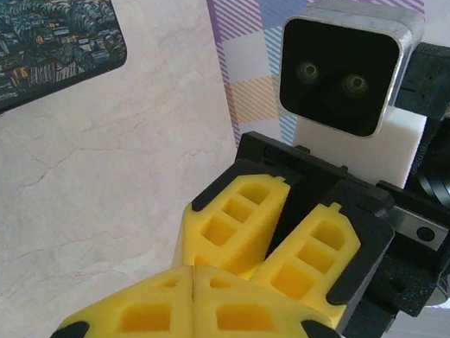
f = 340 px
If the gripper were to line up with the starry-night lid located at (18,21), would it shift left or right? Left
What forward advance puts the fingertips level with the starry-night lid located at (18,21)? Approximately 4.5 inches
